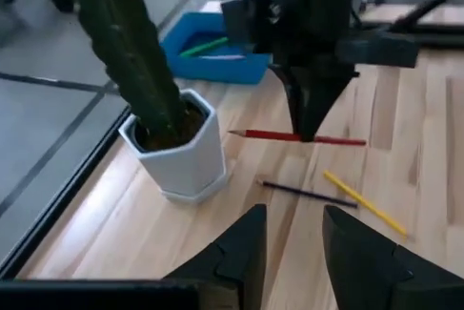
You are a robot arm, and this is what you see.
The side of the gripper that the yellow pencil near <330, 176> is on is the right.
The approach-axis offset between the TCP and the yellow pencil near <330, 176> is 15 in.
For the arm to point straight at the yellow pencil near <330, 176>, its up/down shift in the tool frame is 5 in down.
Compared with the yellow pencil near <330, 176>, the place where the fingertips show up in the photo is lower.
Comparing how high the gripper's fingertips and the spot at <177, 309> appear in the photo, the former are higher.
